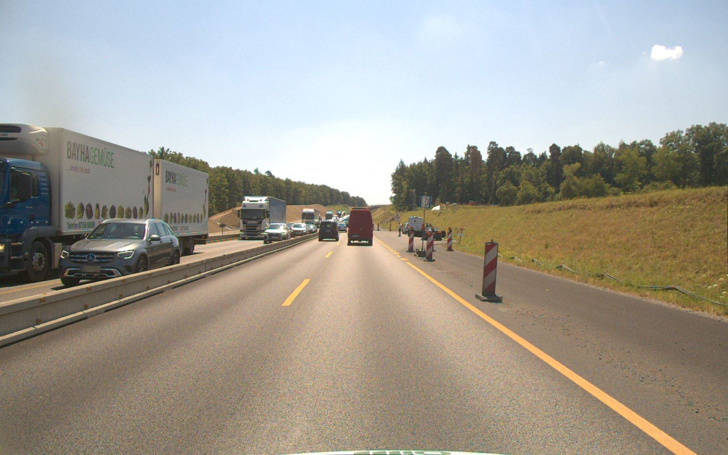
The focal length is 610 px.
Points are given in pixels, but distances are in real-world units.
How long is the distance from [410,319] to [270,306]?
303 cm

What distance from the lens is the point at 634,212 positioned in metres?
29.1

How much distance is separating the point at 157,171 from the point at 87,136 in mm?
6685

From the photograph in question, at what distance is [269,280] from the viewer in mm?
17329

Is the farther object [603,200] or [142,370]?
[603,200]

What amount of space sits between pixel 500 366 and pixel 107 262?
37.6 ft

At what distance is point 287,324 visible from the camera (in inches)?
382

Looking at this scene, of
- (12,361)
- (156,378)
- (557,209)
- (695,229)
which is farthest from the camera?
(557,209)

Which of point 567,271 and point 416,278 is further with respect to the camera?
point 567,271

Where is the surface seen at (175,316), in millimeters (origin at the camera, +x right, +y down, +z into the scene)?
(-3317, 1499, 10425)

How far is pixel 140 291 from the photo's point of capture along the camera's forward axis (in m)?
12.4

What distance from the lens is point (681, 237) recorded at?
22.1 meters

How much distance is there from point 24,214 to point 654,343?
569 inches

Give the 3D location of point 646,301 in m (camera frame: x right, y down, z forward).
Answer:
(6.08, 1.62, 13.47)

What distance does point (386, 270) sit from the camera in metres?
21.1

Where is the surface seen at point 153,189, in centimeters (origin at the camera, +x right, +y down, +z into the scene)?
(-860, -128, 2436)

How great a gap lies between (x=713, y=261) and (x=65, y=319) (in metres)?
17.6

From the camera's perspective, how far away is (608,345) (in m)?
8.22

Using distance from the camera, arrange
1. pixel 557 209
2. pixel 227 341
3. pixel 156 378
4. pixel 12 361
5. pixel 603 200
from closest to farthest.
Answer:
pixel 156 378 < pixel 12 361 < pixel 227 341 < pixel 603 200 < pixel 557 209

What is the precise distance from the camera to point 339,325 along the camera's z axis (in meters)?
9.57

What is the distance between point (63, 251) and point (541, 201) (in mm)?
43274

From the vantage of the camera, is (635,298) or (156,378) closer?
(156,378)

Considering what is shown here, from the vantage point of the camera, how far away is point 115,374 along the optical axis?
6373mm
